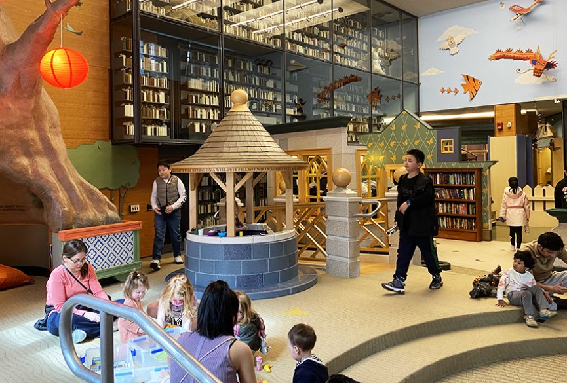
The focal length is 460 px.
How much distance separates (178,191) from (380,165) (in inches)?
174

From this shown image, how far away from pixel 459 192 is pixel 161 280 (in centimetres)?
669

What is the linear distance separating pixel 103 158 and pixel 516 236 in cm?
721

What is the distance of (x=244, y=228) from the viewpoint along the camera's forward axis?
5.99 metres

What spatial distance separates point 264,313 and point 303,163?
6.63 ft

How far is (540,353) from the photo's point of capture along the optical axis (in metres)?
4.19

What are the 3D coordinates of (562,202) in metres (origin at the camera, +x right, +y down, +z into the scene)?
(3.85, 0.15, 6.38)

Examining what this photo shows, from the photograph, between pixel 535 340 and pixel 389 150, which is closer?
pixel 535 340

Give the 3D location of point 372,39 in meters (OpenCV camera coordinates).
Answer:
(2.37, -4.05, 12.25)

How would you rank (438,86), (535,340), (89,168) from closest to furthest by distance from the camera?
(535,340) < (89,168) < (438,86)

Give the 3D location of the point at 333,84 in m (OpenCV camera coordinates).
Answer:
(1.21, -2.58, 11.03)

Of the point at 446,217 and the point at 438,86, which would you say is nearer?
the point at 446,217

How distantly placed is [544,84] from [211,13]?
818 centimetres

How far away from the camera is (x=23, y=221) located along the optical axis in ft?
20.2

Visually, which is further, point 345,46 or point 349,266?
point 345,46

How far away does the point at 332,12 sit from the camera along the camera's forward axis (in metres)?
11.2

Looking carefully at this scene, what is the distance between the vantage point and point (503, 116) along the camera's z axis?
1188 centimetres

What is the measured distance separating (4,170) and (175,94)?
330 cm

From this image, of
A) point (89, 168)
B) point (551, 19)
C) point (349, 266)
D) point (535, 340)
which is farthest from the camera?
point (551, 19)

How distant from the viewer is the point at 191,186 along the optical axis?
569 centimetres

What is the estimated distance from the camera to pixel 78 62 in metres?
5.46

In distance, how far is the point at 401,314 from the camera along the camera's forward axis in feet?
14.5

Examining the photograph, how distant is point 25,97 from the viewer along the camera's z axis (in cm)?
536
